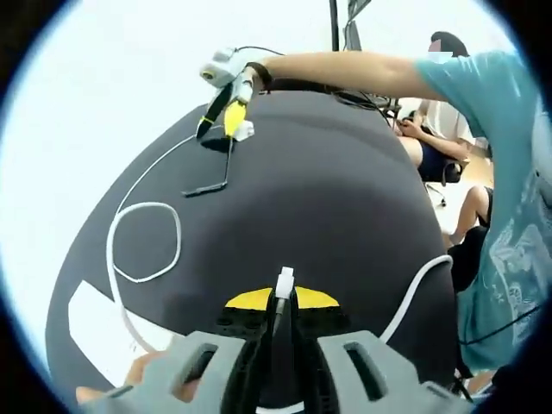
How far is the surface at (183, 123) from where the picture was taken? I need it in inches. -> 19.9
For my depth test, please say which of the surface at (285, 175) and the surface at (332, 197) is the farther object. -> surface at (285, 175)
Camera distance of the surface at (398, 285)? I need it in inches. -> 5.3
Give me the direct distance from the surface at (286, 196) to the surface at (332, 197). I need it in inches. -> 2.3
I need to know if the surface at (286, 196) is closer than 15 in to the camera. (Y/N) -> Y
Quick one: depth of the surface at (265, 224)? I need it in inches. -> 8.0
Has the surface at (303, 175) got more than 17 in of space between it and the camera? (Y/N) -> N
